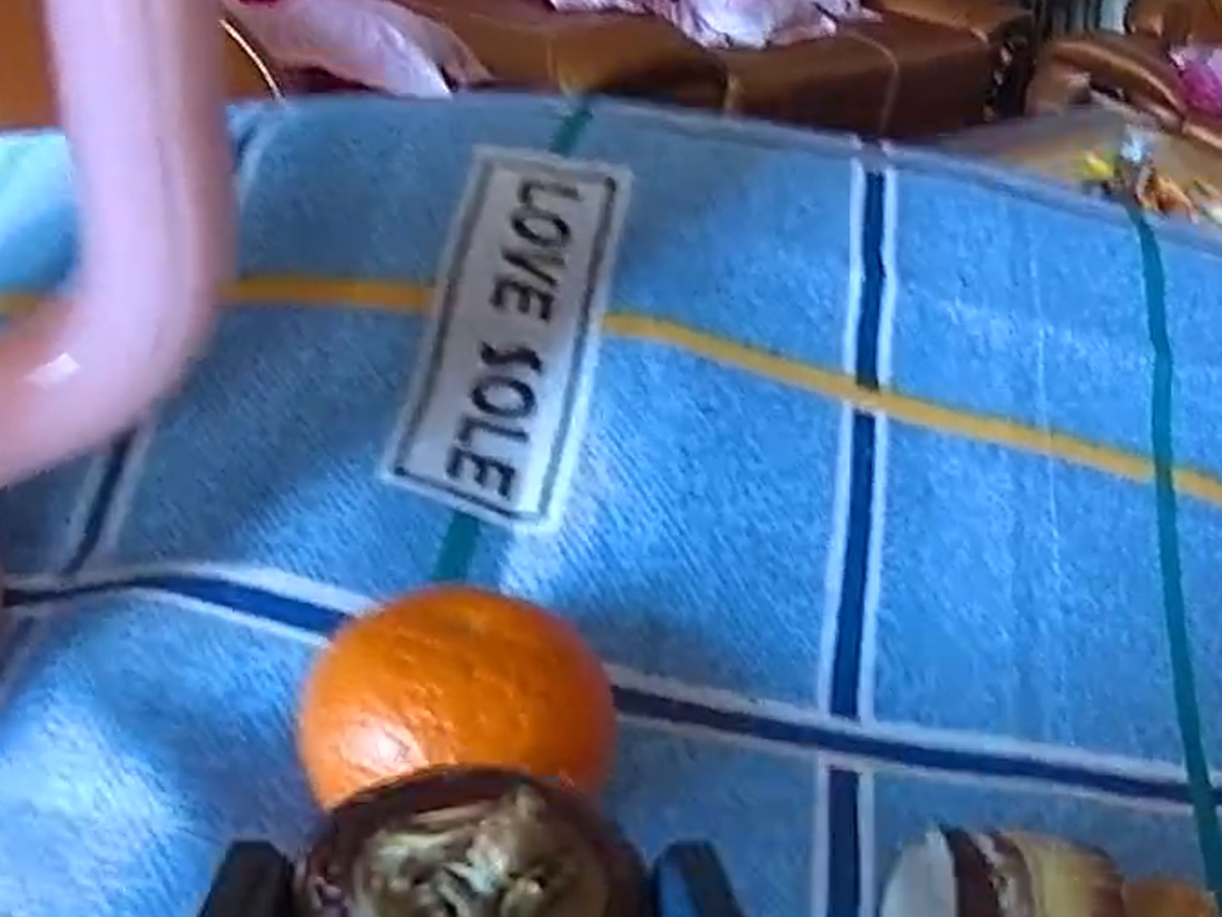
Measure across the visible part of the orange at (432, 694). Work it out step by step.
Actual size ≈ 4.6 cm
Endpoints: (300, 700), (610, 687)
Apparent size = √((610 − 300)² + (700 − 687)²) = 310 px
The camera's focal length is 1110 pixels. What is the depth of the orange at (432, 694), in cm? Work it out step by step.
Depth = focal length × actual size ÷ apparent size = 1110 × 4.6 ÷ 310 = 16.5 cm
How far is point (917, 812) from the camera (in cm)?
18.2
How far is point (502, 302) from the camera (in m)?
0.23
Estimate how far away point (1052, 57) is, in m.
2.67
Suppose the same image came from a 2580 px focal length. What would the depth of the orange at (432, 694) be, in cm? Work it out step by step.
Depth = focal length × actual size ÷ apparent size = 2580 × 4.6 ÷ 310 = 38.3 cm
